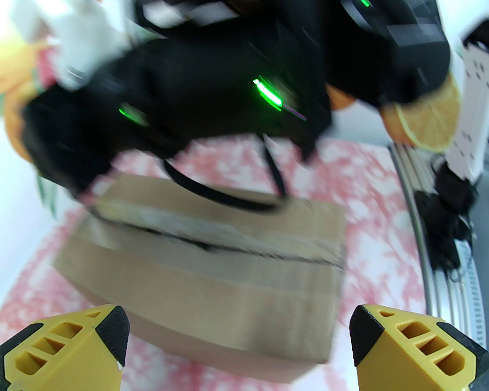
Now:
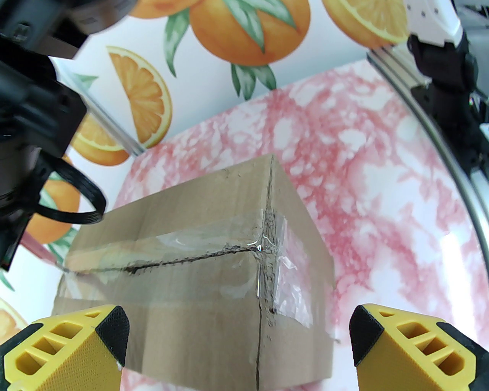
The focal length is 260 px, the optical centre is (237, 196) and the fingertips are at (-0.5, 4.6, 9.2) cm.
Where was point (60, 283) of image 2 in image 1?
[82, 225]
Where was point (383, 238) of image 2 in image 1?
[361, 291]
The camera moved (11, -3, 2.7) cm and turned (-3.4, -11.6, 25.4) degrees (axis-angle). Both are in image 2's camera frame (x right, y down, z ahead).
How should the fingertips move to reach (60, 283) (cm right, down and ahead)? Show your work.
Match in image 1: (82, 225)
Lens distortion: too large to triangulate
Estimated depth ≈ 21.0 cm
Right of the camera ≈ -18.8 cm
Down from the camera ≈ 9.2 cm
Offset = (right, down, depth) - fingertips = (-18.8, 9.2, 21.0) - (-0.5, 4.6, 9.2) = (-18.3, 4.6, 11.8) cm
Is that point where the fingertips would close? no
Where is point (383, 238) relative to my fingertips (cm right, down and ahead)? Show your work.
Match in image 1: (361, 291)
Lens distortion: too large to triangulate
Estimated depth ≈ 24.2 cm
Right of the camera ≈ 15.7 cm
Down from the camera ≈ 4.5 cm
Offset = (right, down, depth) - fingertips = (15.7, 4.5, 24.2) - (-0.5, 4.6, 9.2) = (16.2, -0.1, 15.0) cm
Is that point where the fingertips would close? no
